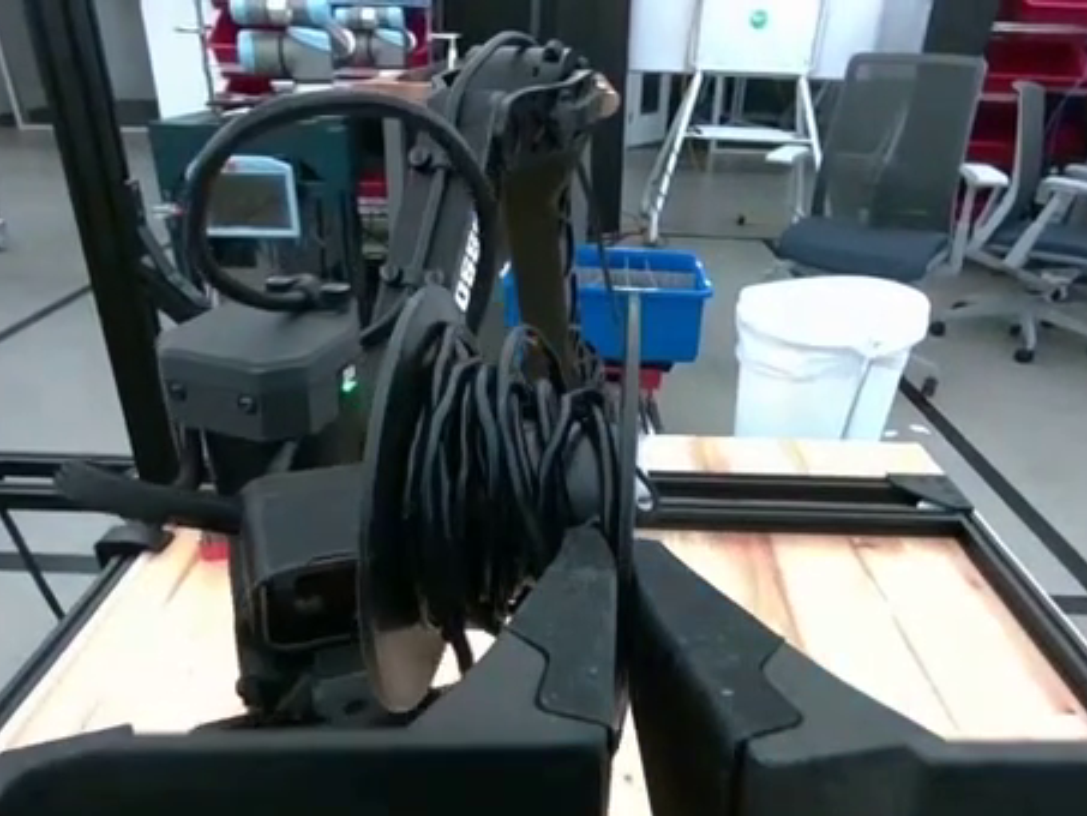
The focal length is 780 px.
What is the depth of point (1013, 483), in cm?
225.9
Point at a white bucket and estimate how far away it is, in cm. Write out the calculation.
Position in the image: (831, 356)
Edges: (737, 358), (908, 358)
Size in the image = 908 - 737 = 171 px
Actual size: about 39.7 cm
Distance from the camera = focal length * actual size / size in the image = 780 * 39.7 / 171 = 181.1 cm
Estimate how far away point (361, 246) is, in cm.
247.0
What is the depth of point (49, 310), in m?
3.21
